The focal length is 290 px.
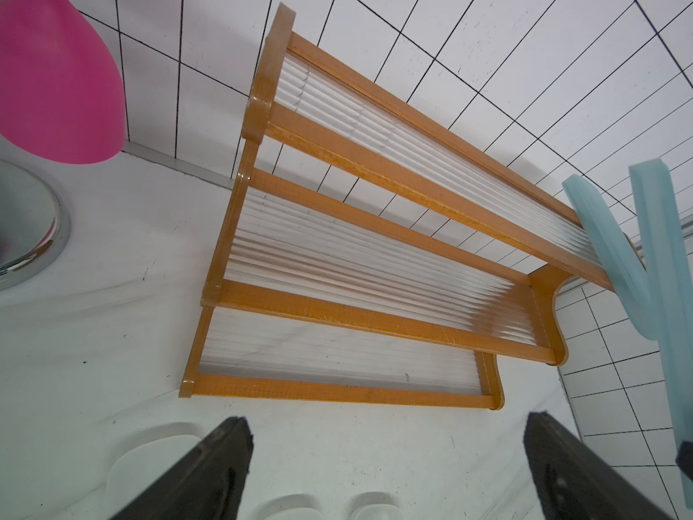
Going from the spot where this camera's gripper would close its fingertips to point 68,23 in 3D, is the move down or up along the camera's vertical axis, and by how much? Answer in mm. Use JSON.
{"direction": "up", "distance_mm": 203}

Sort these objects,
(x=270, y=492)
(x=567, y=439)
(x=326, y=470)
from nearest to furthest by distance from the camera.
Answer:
(x=567, y=439), (x=270, y=492), (x=326, y=470)

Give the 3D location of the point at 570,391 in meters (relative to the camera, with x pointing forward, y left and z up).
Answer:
(0.668, -0.557, -0.305)

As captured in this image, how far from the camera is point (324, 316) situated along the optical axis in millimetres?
277

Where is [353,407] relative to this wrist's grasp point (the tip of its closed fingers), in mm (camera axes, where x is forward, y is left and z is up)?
(315, -1, -142)

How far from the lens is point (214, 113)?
0.422 meters

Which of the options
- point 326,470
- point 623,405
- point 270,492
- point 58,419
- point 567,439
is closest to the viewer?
point 567,439

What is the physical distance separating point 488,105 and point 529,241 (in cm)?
23.7

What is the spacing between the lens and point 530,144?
43.9cm

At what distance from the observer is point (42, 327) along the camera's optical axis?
1.026ft

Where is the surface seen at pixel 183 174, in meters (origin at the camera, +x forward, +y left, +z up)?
(0.458, 0.237, 0.118)

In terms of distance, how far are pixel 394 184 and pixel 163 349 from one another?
31.0 centimetres

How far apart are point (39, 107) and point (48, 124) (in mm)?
13

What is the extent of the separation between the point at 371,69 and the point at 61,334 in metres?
0.427

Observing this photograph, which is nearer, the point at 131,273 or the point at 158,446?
the point at 158,446

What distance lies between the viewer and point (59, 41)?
225mm

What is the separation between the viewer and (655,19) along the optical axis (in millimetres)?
300

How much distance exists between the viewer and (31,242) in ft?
1.071

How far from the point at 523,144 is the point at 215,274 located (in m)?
0.470

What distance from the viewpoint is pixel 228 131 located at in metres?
0.444

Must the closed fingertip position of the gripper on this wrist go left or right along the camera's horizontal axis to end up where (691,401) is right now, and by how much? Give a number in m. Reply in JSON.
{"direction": "right", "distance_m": 0.212}

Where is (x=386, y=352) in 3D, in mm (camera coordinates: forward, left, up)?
(466, -68, -140)

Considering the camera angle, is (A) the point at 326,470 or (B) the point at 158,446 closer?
(B) the point at 158,446

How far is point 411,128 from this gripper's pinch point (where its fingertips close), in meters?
0.226

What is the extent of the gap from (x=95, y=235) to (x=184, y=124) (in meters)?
0.175

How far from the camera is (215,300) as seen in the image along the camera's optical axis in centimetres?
24.2

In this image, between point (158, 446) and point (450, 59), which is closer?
point (158, 446)
